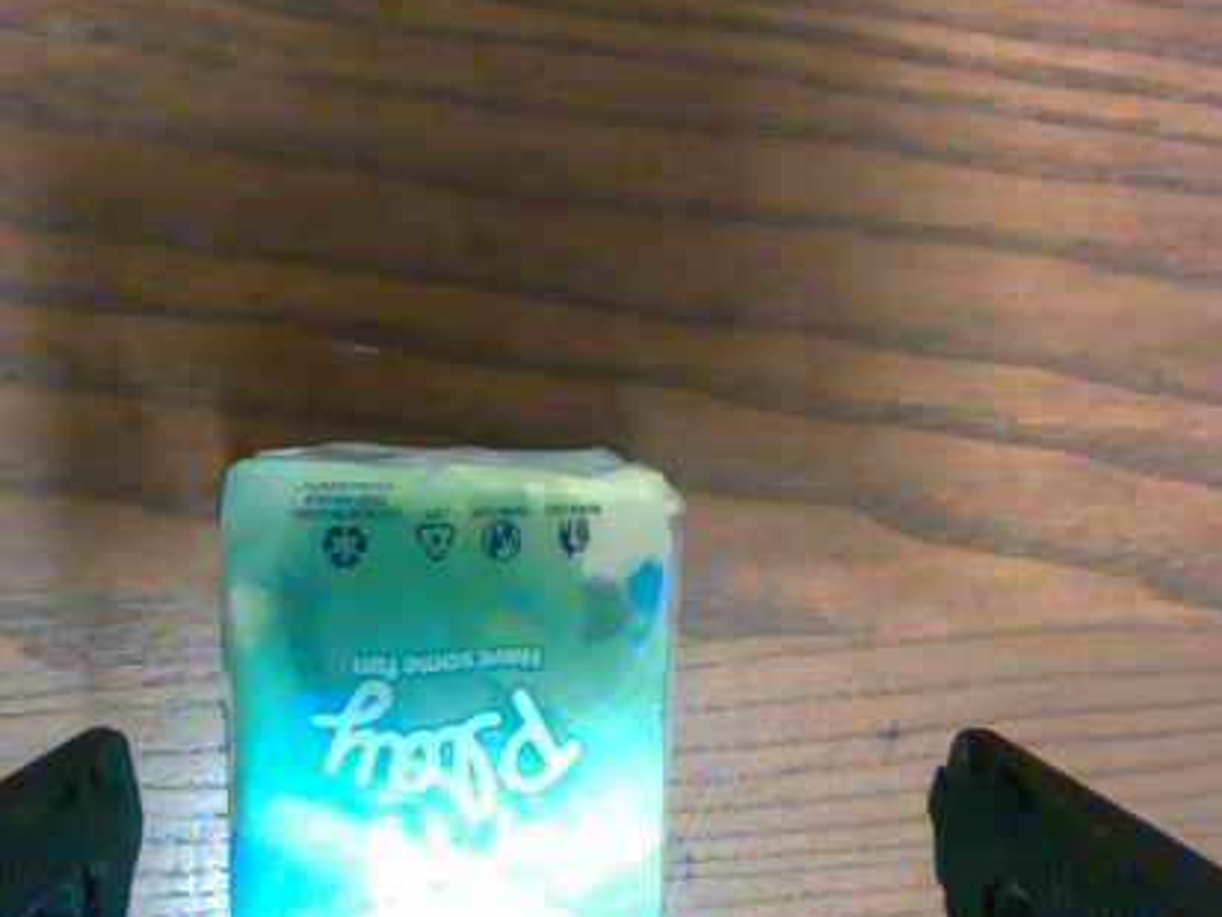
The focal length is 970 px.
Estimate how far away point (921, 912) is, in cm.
15.5
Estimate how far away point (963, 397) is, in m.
0.146
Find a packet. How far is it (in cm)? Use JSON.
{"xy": [451, 578], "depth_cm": 10.4}
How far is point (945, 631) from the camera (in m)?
0.150
